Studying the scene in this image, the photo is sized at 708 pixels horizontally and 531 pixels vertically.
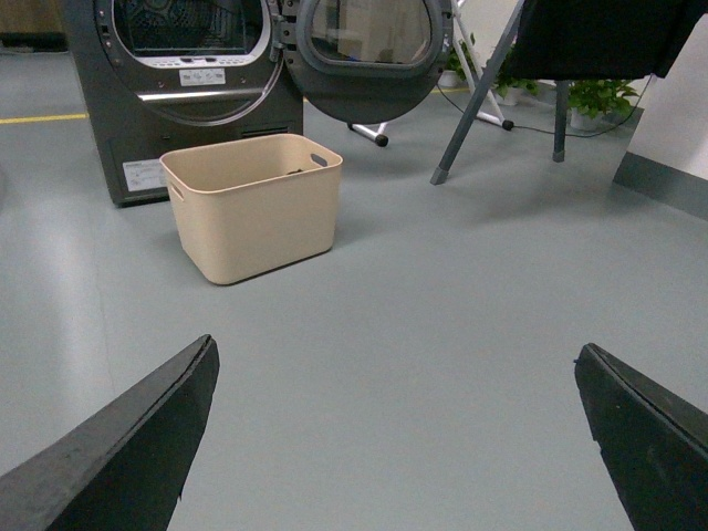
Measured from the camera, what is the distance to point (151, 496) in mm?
75

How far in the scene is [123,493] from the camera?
0.07m

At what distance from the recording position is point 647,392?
0.08 metres

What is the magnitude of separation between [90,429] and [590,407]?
0.320ft

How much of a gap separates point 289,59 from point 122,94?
0.45 meters

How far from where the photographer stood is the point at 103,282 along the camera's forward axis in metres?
0.99

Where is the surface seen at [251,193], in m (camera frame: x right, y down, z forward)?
(-0.212, -0.164, 0.919)

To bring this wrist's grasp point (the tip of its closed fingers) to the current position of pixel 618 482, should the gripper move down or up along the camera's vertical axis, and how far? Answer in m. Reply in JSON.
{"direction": "down", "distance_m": 0.024}

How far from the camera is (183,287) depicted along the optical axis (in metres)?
1.00

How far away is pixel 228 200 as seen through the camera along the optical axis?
2.948 ft

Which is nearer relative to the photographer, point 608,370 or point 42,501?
point 42,501

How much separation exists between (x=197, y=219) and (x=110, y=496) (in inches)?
35.86

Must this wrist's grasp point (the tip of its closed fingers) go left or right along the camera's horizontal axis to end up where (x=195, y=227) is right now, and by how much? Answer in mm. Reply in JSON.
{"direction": "left", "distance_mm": 348}

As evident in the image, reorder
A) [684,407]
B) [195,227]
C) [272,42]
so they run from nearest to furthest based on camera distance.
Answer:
1. [684,407]
2. [195,227]
3. [272,42]

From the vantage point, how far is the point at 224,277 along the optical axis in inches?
38.82

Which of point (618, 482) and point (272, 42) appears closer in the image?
point (618, 482)

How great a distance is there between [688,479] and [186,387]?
0.09m

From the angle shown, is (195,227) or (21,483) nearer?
(21,483)

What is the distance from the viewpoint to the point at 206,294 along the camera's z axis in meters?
0.98

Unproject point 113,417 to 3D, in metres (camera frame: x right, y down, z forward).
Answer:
(-0.039, 0.024, 0.071)

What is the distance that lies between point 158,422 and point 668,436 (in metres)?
0.09

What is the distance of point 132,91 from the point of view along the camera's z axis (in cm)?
112.6

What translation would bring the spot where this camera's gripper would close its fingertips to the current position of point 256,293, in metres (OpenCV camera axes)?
(-0.230, 0.031, 0.896)

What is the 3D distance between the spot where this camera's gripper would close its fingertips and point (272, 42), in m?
1.33

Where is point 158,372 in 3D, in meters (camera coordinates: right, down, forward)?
(-0.037, 0.019, 0.083)

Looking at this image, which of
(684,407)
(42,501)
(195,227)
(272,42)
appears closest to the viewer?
(42,501)

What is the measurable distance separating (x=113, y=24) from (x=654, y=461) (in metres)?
1.31
